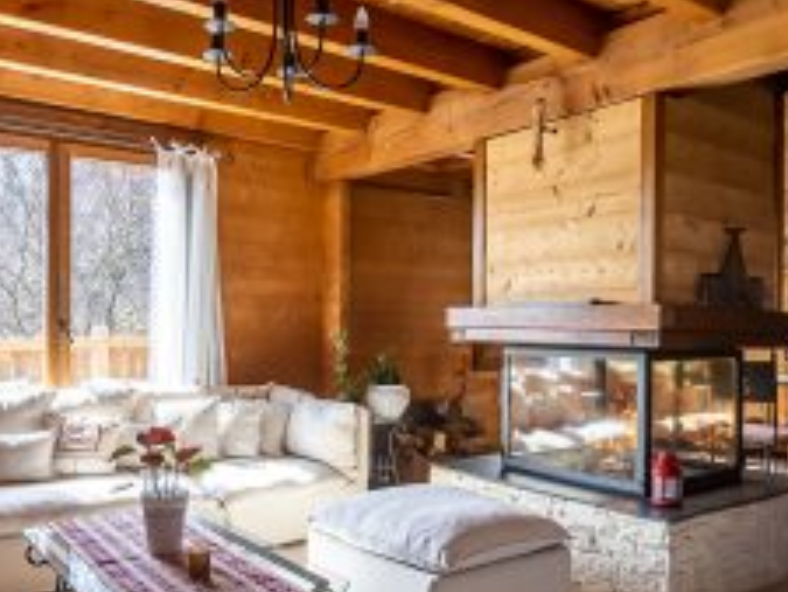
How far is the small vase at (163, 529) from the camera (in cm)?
239.6
